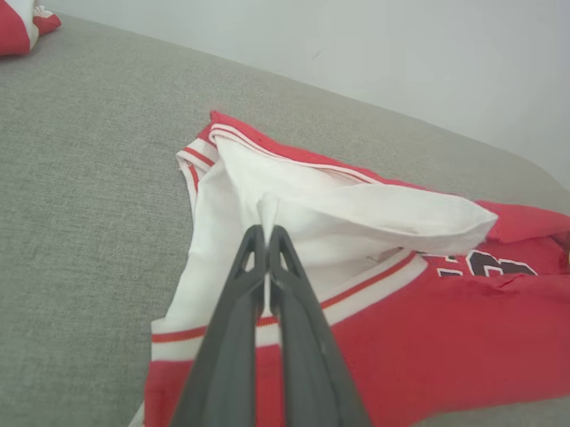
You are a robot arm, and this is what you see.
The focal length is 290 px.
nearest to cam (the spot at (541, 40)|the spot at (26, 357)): the spot at (26, 357)
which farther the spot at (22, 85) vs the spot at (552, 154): the spot at (552, 154)
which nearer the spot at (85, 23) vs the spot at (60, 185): the spot at (60, 185)
